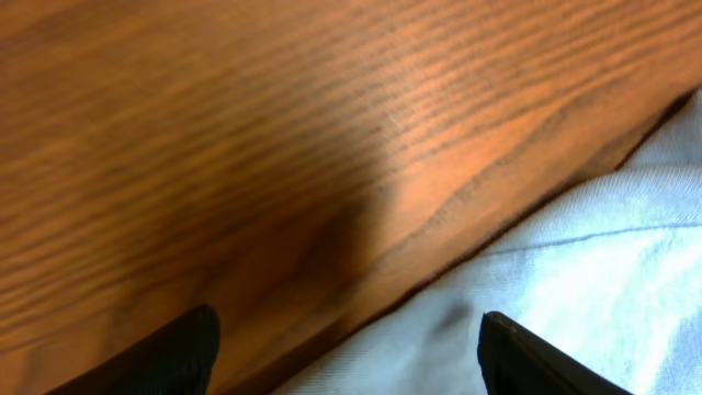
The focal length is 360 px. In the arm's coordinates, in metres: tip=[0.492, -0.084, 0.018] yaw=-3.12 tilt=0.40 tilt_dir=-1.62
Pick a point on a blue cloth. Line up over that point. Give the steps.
Blue cloth: pixel (603, 251)
Where the gripper would land: (347, 295)
Offset right in the picture ≈ 0.087 m
Offset up in the picture ≈ 0.014 m
Picture right, in the arm's axes = (cos(yaw), sin(yaw)) = (cos(-3.12), sin(-3.12)) = (-1.000, -0.022)
Picture up, in the arm's axes = (-sin(yaw), cos(yaw)) = (0.022, -1.000)
Move = offset right × picture right + offset up × picture up = 0.087 × (-1.000, -0.022) + 0.014 × (0.022, -1.000) = (-0.087, -0.016) m
Goal = tip + move = (0.492, -0.084) + (-0.087, -0.016) = (0.405, -0.100) m
Distance to move = √((-0.087)² + (-0.016)²) = 0.088 m
Lined up to begin with (within 0.02 m)? 0.088 ≥ 0.02, so no
